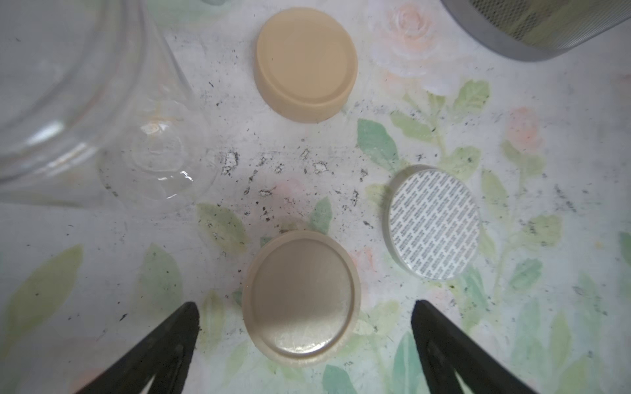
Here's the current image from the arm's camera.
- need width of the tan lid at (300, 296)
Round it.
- Probably around 8 cm.
